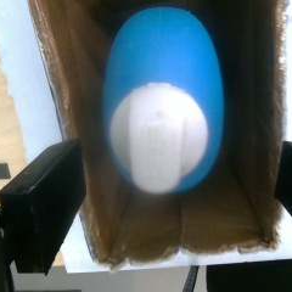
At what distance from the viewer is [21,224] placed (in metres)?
0.071

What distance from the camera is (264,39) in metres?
0.111

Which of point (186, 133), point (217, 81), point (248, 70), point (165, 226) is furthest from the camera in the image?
point (165, 226)

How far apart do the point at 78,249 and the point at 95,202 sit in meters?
0.234

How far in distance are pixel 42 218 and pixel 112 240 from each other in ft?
0.292

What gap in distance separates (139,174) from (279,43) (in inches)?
2.96

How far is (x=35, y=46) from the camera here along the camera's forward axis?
0.900ft

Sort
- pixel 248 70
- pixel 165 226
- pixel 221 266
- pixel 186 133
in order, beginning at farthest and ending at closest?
pixel 221 266, pixel 165 226, pixel 248 70, pixel 186 133

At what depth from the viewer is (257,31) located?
11.8 cm

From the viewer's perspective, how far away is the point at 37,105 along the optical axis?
0.959 ft

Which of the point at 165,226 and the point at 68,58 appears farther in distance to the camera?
the point at 165,226

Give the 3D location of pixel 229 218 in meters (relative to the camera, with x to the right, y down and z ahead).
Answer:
(0.046, 0.040, 0.144)

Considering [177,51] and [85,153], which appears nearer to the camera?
[177,51]

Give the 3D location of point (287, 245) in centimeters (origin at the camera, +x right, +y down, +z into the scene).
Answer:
(16.8, 11.8, 30.5)

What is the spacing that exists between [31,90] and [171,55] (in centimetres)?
23.5

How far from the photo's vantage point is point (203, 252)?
132 mm

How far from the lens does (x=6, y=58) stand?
282 mm

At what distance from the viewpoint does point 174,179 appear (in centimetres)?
8.4

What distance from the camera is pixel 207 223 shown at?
0.146m

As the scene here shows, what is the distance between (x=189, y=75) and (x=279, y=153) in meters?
0.045

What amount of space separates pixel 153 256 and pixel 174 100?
0.091 meters

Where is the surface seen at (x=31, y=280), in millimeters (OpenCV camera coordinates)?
(-515, 604, 1194)

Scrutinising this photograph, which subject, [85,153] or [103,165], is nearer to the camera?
[85,153]
